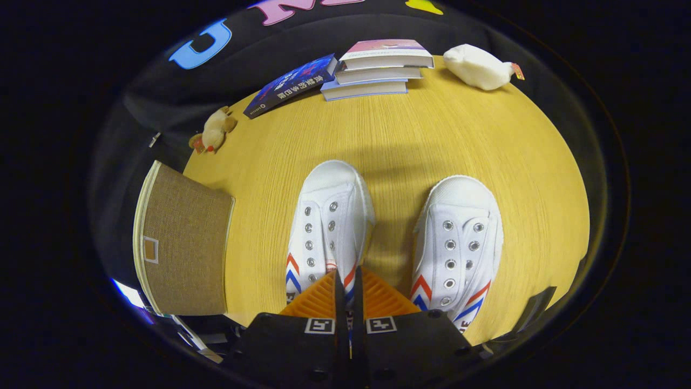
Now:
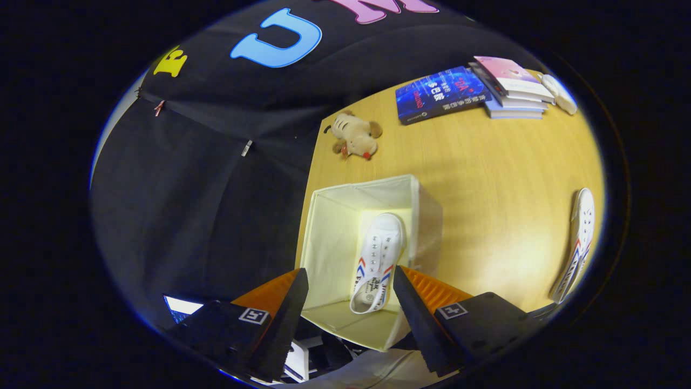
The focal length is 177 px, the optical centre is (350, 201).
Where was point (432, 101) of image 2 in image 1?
[272, 92]
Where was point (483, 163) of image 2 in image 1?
[287, 149]
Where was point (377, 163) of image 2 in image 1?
[218, 155]
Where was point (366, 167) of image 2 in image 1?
[212, 159]
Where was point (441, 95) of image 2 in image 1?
[282, 84]
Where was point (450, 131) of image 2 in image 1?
[277, 120]
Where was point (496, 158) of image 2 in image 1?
[304, 142]
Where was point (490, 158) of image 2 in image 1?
[296, 143]
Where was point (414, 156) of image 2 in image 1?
[239, 148]
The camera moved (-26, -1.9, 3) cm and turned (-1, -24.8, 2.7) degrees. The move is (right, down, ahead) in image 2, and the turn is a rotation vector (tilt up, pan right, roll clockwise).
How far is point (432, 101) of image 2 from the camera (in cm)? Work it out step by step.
In image 1: (272, 92)
Lens distortion: too large to triangulate
Estimated depth ~ 34.0 cm
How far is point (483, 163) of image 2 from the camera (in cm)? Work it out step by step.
In image 1: (287, 149)
Lens distortion: too large to triangulate
Estimated depth ~ 28.0 cm
